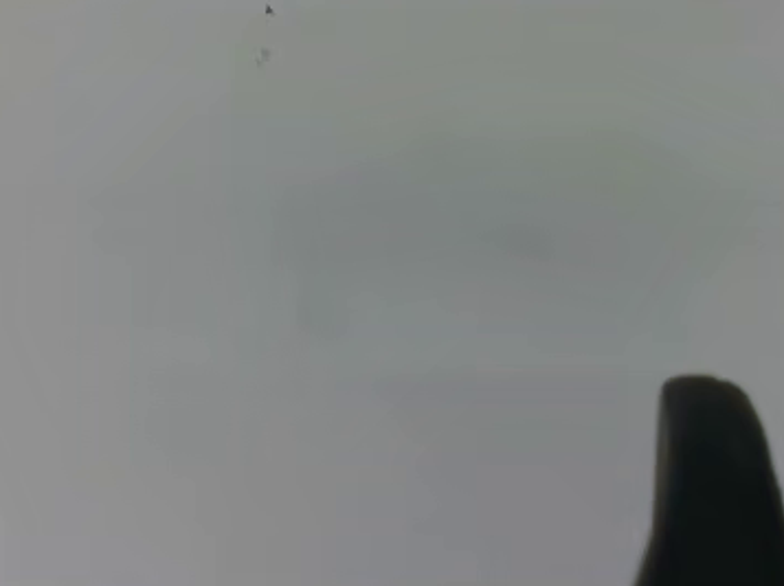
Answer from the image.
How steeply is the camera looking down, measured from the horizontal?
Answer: around 69°
